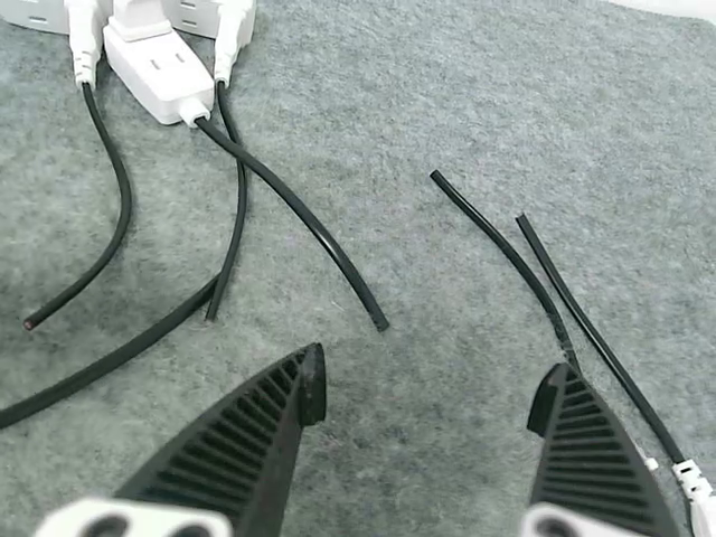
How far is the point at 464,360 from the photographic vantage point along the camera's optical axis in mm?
205

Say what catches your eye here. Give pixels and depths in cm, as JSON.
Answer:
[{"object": "socket", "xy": [157, 62], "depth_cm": 21.3}]

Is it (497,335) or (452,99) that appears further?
(452,99)

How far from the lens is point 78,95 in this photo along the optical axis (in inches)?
8.53

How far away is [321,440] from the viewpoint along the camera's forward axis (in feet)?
0.575

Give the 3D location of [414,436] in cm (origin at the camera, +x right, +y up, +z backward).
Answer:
(2.2, -6.2, -18.4)

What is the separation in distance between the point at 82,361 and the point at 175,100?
0.362ft

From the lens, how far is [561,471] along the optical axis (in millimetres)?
88

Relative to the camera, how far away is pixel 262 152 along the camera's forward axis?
22.8cm

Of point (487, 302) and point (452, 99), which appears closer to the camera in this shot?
point (487, 302)

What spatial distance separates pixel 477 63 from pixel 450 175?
0.300ft

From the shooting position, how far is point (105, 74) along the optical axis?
8.87 inches

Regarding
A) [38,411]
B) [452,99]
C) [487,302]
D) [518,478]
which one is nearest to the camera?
[38,411]

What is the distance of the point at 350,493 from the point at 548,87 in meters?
0.257

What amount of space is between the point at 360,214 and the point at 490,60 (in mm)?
148

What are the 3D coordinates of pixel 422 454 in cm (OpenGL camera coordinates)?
(2.5, -6.8, -18.2)

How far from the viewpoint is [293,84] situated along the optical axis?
25.3 centimetres

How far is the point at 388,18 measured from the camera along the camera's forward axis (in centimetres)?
29.8
